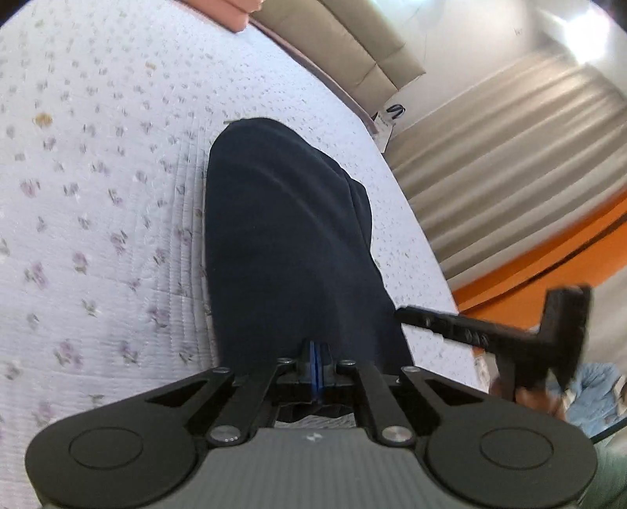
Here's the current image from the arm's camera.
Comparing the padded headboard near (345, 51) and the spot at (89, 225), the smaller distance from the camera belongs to the spot at (89, 225).
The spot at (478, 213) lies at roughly 1.60 meters from the camera.
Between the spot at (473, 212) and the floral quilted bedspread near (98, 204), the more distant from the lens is the spot at (473, 212).
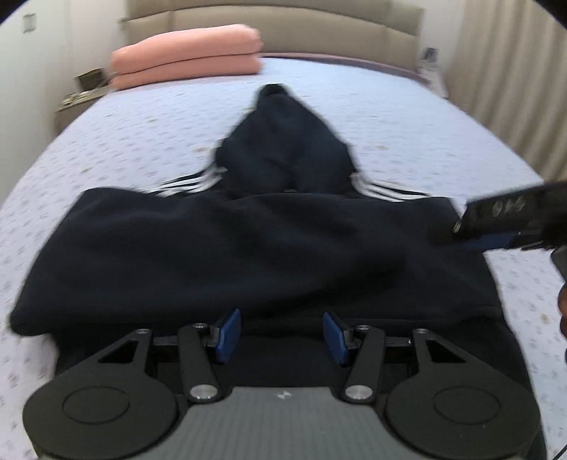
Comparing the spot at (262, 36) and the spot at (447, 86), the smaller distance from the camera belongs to the spot at (262, 36).
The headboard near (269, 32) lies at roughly 1.07 meters from the camera.
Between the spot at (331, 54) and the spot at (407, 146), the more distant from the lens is the spot at (331, 54).
